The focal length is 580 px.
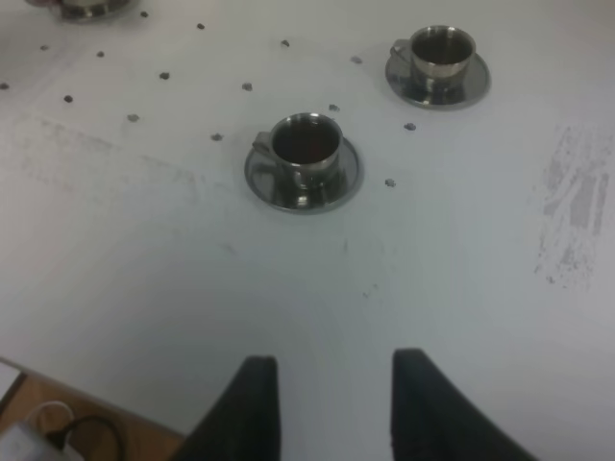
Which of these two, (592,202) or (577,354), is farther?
(592,202)

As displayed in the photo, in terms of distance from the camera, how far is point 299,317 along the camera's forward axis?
398 mm

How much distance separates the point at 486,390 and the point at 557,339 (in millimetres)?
62

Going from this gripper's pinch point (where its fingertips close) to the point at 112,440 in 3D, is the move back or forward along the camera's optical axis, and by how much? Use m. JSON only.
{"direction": "forward", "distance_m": 0.232}

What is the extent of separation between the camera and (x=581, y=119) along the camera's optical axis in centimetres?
50.7

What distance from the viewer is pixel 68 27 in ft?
2.02

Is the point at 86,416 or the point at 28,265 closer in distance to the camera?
the point at 86,416

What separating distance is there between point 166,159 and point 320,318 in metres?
0.20

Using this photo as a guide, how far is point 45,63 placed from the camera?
1.901 feet

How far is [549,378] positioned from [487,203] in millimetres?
145

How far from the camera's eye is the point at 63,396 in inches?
14.55

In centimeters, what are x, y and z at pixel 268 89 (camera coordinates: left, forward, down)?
(3.5, 54.6, -13.6)

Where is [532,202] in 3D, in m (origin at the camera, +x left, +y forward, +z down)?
(-0.177, 0.453, -0.025)

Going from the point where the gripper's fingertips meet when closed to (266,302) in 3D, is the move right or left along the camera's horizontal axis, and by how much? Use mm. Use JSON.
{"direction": "left", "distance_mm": 32}

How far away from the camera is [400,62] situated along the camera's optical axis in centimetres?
54.0

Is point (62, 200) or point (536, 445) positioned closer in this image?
point (536, 445)

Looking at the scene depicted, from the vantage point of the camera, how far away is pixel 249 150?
1.633 ft

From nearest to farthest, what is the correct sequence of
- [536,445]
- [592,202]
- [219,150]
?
[536,445]
[592,202]
[219,150]

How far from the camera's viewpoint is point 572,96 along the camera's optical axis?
0.53 metres

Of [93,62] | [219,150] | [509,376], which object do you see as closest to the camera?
[509,376]

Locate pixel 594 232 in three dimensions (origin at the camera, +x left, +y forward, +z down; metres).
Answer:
(-0.214, 0.433, -0.001)

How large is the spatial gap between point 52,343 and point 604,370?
359 mm

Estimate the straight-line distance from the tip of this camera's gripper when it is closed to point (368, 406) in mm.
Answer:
253

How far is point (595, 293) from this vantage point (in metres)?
0.40

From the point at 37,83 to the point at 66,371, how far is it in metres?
0.31

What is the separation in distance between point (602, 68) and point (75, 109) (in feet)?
1.61

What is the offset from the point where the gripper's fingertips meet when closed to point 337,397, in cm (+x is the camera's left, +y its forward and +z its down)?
(-1.6, 24.3, 7.1)
